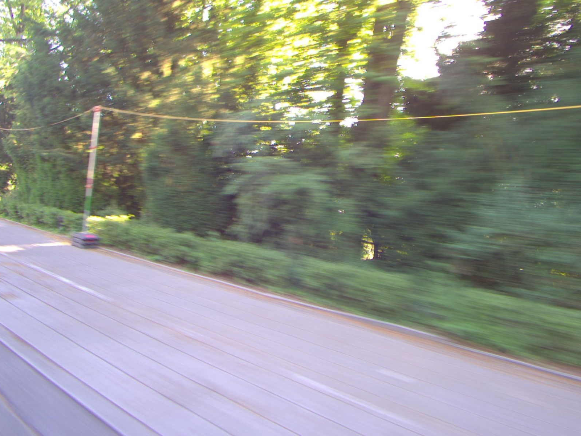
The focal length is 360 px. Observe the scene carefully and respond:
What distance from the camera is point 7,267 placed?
647 centimetres

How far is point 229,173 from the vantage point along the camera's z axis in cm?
895

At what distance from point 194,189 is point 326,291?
14.9ft

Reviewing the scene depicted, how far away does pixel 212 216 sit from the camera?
9.19 m

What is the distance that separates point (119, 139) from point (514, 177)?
11.1 metres

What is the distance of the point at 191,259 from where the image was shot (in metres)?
7.54

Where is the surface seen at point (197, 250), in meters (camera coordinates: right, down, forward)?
(-1.96, 0.67, 7.59)

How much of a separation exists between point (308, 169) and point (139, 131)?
617cm

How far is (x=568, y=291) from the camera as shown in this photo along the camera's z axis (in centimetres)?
476

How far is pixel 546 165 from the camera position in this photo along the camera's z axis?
5.01 metres

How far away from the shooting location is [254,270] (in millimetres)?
6595

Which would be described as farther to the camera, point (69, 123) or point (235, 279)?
point (69, 123)

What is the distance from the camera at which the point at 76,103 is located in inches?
489

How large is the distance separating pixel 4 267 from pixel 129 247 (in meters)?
3.01

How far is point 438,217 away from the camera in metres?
6.21

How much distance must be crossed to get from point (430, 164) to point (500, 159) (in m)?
1.30

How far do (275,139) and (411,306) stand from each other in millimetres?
4272

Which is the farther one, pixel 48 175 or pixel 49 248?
pixel 48 175

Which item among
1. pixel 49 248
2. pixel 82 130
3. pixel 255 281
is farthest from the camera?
pixel 82 130

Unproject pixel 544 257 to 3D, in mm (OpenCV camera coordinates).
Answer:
(3440, 518, 4758)

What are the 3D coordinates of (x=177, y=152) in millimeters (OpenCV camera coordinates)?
(-2898, -1623, 9321)

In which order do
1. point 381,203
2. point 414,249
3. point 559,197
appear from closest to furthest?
point 559,197 → point 414,249 → point 381,203

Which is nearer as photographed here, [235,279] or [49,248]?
[235,279]
